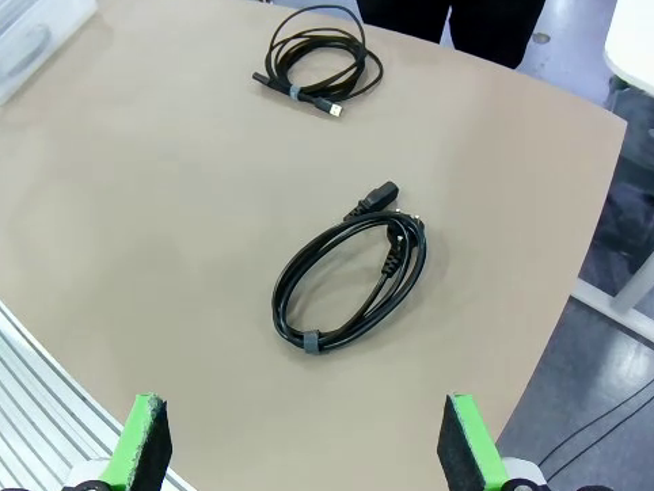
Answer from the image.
Q1. Quick sanity check: the spot at x=177, y=164 more than 100 centimeters out from the camera?
A1. Nope.

Q2. Can you tell how far the spot at x=120, y=391 is from the camera? A rough figure will do. Reply in plain English.
A2. Approximately 46 centimeters.

Q3. How much more distant than the spot at x=257, y=46 is the spot at x=609, y=209? A rough figure will do. Reply in plain English.
A3. Around 58 centimeters deeper.

